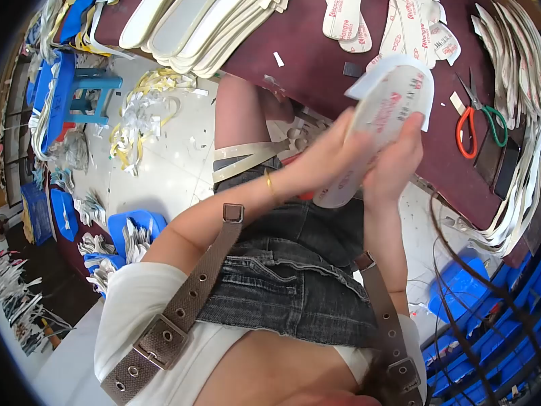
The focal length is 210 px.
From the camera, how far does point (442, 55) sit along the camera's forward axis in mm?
199

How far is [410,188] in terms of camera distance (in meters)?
0.945

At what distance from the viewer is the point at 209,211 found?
0.921 ft

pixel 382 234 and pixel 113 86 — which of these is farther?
pixel 113 86

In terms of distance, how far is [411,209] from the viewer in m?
0.977

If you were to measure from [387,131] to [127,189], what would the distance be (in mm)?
1576

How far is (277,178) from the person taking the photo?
0.254 metres

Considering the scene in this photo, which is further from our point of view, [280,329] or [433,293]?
[433,293]

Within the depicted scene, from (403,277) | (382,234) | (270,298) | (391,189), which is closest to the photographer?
(270,298)

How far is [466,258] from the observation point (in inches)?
38.72

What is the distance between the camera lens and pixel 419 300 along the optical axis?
1141 millimetres

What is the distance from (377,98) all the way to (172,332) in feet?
0.943

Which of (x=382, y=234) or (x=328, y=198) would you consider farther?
(x=328, y=198)

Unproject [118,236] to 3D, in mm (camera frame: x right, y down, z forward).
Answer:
(-1161, 258, 1248)

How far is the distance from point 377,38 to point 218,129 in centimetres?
37.5

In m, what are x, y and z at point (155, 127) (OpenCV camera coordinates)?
(-0.703, -0.449, 1.059)

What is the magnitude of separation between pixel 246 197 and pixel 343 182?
0.441 ft

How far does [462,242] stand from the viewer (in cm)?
95.0

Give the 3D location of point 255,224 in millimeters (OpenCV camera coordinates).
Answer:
(-28, 41, 383)

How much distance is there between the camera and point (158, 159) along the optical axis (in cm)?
113.2

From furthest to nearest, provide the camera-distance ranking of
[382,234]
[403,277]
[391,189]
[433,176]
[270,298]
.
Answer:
[433,176]
[403,277]
[382,234]
[391,189]
[270,298]

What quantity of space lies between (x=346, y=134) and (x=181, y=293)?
0.749 ft

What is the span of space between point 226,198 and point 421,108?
275mm
